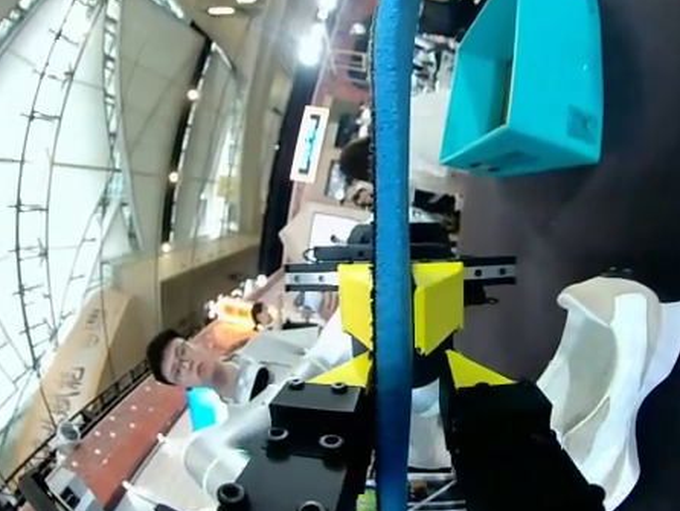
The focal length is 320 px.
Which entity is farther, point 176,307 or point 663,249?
point 176,307

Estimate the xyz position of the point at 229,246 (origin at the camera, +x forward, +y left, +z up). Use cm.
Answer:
(721.1, 260.2, 18.0)

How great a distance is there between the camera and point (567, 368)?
8.88 inches

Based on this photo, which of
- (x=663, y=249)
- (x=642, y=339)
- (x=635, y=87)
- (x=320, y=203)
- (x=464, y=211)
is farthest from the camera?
(x=320, y=203)

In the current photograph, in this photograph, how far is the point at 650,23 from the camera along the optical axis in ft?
0.51

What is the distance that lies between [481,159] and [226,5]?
687.1cm

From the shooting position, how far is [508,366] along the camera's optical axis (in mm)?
473

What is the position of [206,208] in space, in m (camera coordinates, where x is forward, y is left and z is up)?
(6.393, 2.881, 0.937)

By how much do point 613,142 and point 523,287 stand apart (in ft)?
0.93

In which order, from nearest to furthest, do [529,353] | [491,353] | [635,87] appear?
[635,87] → [529,353] → [491,353]

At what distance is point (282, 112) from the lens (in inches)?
259.69

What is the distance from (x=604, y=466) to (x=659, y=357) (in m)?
0.11

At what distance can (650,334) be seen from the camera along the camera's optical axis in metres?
0.15

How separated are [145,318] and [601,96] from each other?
21.121ft

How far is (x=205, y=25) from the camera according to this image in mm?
4865

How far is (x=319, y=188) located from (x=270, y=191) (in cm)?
125.4

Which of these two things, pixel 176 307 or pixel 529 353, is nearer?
pixel 529 353

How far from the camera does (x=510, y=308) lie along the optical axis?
0.51 metres

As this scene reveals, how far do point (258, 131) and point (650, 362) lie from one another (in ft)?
24.23

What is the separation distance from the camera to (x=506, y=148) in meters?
0.38

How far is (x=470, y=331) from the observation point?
68.6 cm

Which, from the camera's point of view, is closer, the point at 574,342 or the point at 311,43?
the point at 574,342

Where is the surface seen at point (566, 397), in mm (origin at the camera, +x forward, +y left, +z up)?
(224, -201, -140)
